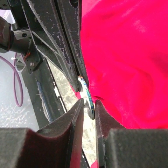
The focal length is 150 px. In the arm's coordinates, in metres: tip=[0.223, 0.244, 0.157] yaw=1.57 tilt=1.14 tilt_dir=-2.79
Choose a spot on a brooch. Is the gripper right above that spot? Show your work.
Brooch: pixel (88, 100)
Where the gripper would land: (130, 103)
Error right in the picture ≈ 0.007 m, after correcting for the viewing angle (in raw pixels, the point is left of the landing spot)
Error up in the picture ≈ 0.002 m
Picture right, in the arm's axes = (cos(yaw), sin(yaw)) = (cos(1.57), sin(1.57)) = (0.001, 1.000)
Picture up, in the arm's axes = (-sin(yaw), cos(yaw)) = (-1.000, 0.001)
Move = error right × picture right + error up × picture up = 0.007 × (0.001, 1.000) + 0.002 × (-1.000, 0.001) = (-0.002, 0.007) m
Goal = tip + move = (0.223, 0.244) + (-0.002, 0.007) = (0.221, 0.251) m
Length of the move = √((-0.002)² + 0.007²) = 0.007 m
Lined up (within 0.02 m)? 0.007 < 0.02, so yes
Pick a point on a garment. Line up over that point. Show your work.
Garment: pixel (161, 52)
Where the gripper would land: (130, 103)
Error right in the picture ≈ 0.036 m
Error up in the picture ≈ 0.085 m
Picture right, in the arm's axes = (cos(yaw), sin(yaw)) = (cos(1.57), sin(1.57)) = (0.001, 1.000)
Picture up, in the arm's axes = (-sin(yaw), cos(yaw)) = (-1.000, 0.001)
Move = error right × picture right + error up × picture up = 0.036 × (0.001, 1.000) + 0.085 × (-1.000, 0.001) = (-0.085, 0.036) m
Goal = tip + move = (0.223, 0.244) + (-0.085, 0.036) = (0.138, 0.280) m
Length of the move = √((-0.085)² + 0.036²) = 0.092 m
Lined up already (within 0.02 m)? 0.092 ≥ 0.02, so no
